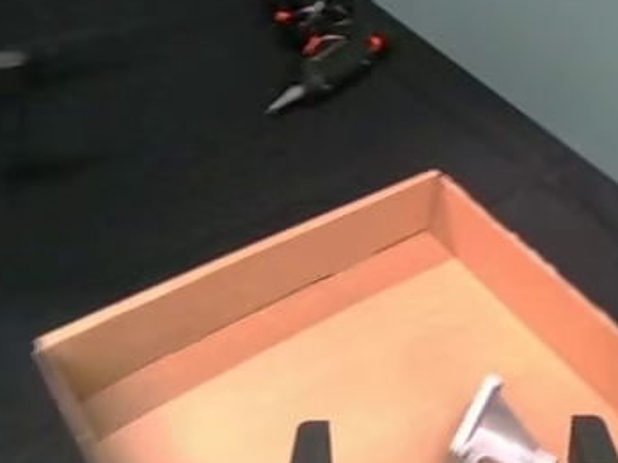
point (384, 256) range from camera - 37 cm.
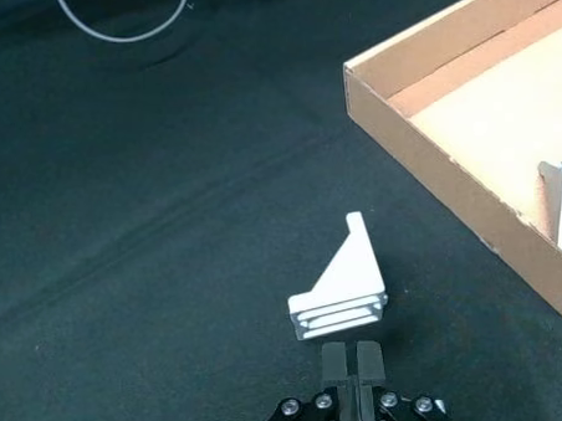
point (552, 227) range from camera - 23 cm.
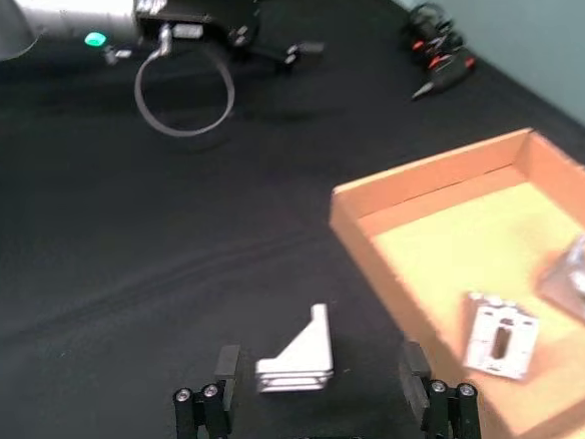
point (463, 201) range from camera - 35 cm.
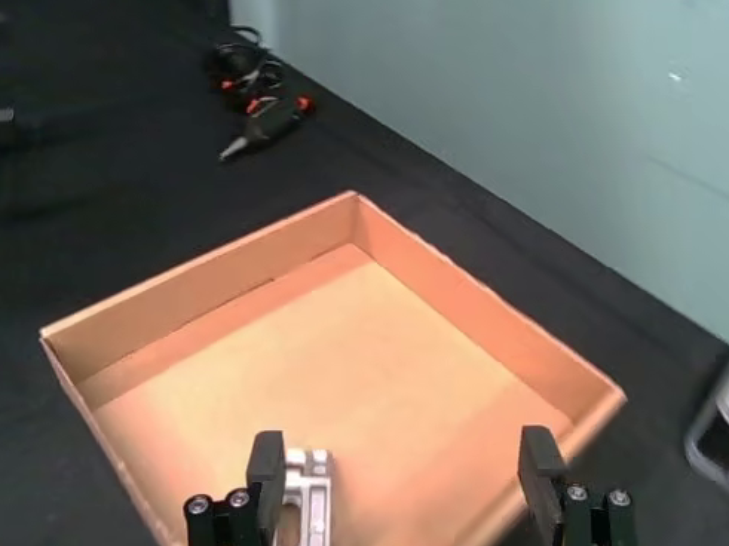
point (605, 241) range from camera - 74 cm.
